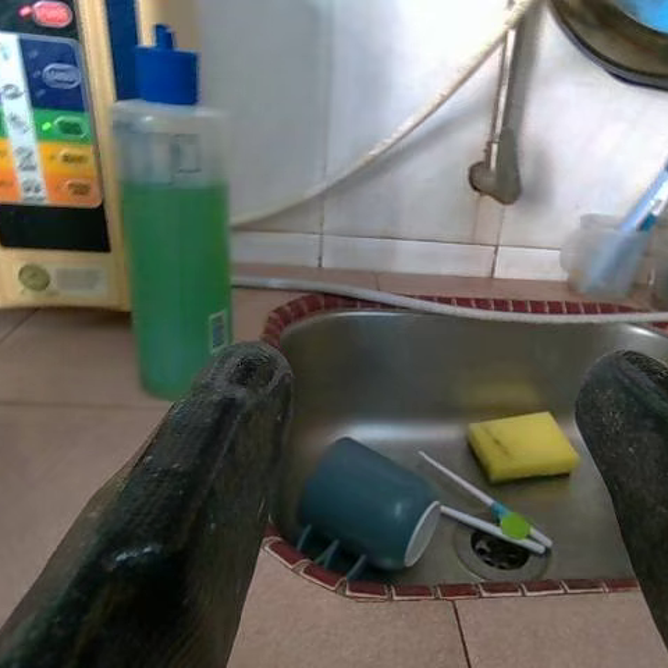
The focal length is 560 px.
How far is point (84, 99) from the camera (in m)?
0.340
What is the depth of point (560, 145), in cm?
57.5
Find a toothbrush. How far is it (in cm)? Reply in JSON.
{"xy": [515, 525], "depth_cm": 49.6}
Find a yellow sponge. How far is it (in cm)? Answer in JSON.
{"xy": [521, 444], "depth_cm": 56.2}
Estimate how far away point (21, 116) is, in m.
0.339
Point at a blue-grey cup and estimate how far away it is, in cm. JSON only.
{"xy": [366, 504], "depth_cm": 43.1}
